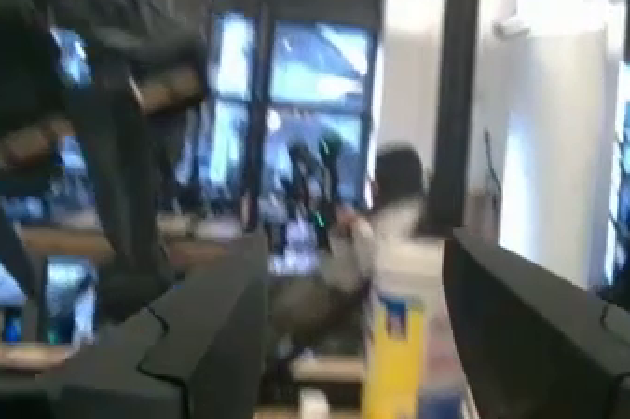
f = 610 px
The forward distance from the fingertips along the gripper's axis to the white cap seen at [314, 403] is 12.3 inches.
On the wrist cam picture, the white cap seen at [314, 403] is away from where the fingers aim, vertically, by 12.7 inches down.
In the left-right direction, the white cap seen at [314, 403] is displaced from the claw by 0.2 inches left.
